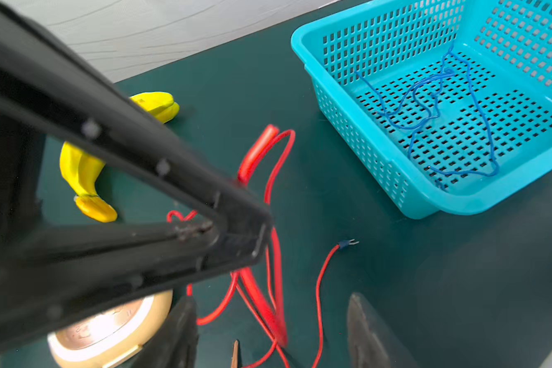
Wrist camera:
[request] Which is nearer to bumping into the top border of the picture: the tan alarm clock at pixel (x=91, y=346) or the yellow banana at pixel (x=81, y=171)?
[reply] The yellow banana.
[request] Would at least one of these be false in the camera view: 'the tan alarm clock at pixel (x=91, y=346) is left of the gripper', 'the gripper is right of the tan alarm clock at pixel (x=91, y=346)'?
[reply] No.
[request] By the rule that equal-sized things look smaller with distance, which of two equal-sized objects at these positions would seem smallest, the tan alarm clock at pixel (x=91, y=346) or the yellow banana at pixel (x=81, y=171)?
[reply] The yellow banana.
[request] In a coordinate system for this image where y increases upward, would the yellow banana at pixel (x=81, y=171) get a higher y value than the tan alarm clock at pixel (x=91, y=346)?
[reply] Yes.
[request] From the camera's view, which side of the yellow banana at pixel (x=81, y=171), left or right, is nearer to the gripper?
[reply] Right.
